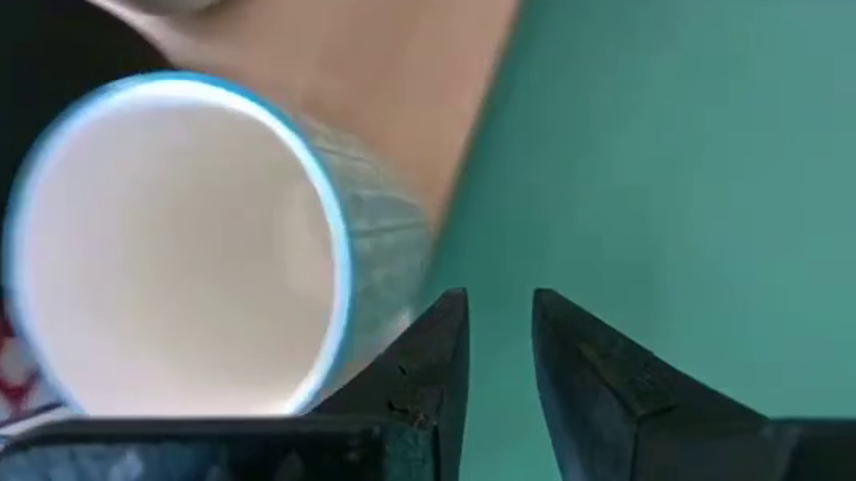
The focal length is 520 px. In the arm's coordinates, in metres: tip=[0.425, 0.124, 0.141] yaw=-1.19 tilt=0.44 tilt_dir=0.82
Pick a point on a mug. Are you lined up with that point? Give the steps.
Mug: at (34, 47)
Where the gripper would land: (532, 274)
Offset right in the image ≈ -0.134 m
Offset up in the image ≈ 0.071 m
Image right, in the arm's axes = (cos(yaw), sin(yaw)) = (cos(-1.19), sin(-1.19)) = (0.372, -0.928)
Image up, in the arm's axes = (-sin(yaw), cos(yaw)) = (0.928, 0.372)
Move = offset right × image right + offset up × image up = -0.134 × (0.372, -0.928) + 0.071 × (0.928, 0.372) = (0.016, 0.151) m
New position = tip + move = (0.425, 0.124) + (0.016, 0.151) = (0.441, 0.275) m
Length of the move = √(0.016² + 0.151²) = 0.152 m
Lined up (within 0.02 m)? 0.152 ≥ 0.02, so no
